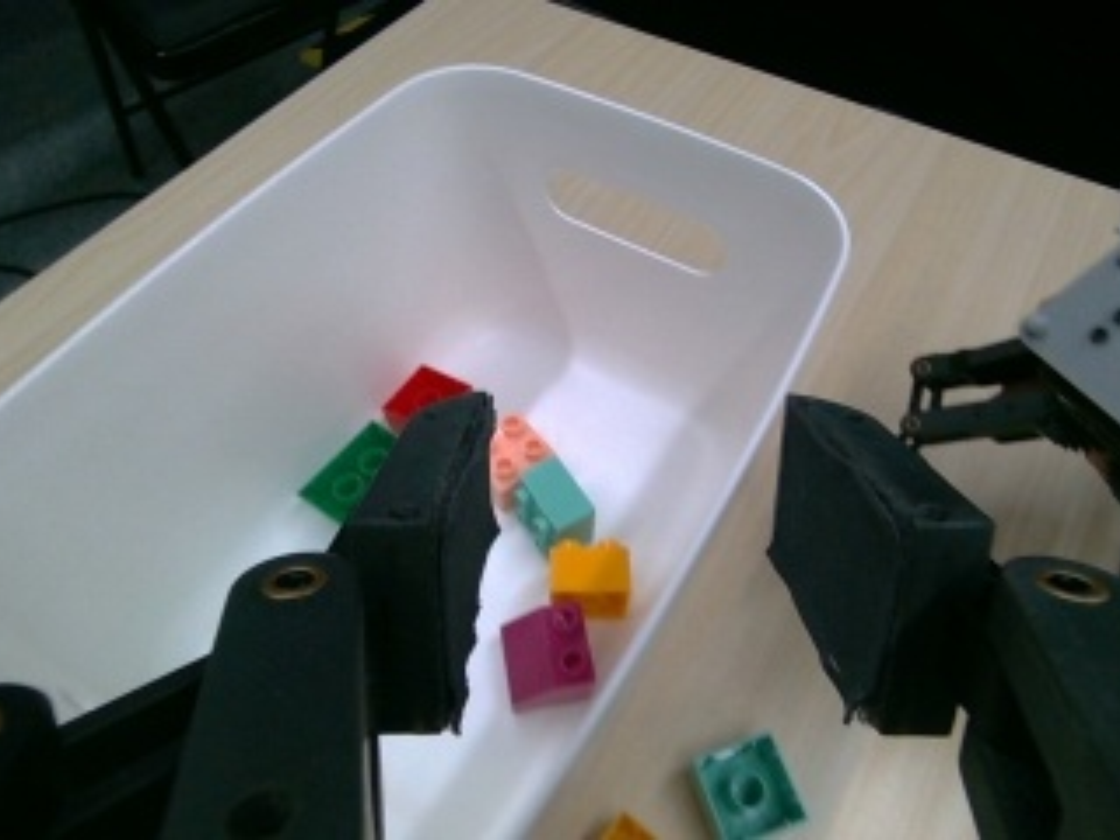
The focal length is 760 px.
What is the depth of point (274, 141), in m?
0.509
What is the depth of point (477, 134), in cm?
31.8
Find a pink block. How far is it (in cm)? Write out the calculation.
Location: (544, 638)
Edges: (540, 607), (555, 700)
Size in pixels = sqrt((555 - 540)**2 + (700 - 607)**2) = 94 px
Actual size ~ 3.4 cm
Distance from the camera = focal length * actual size / size in pixels = 760 * 3.4 / 94 = 27.5 cm
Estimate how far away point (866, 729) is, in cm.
30.1
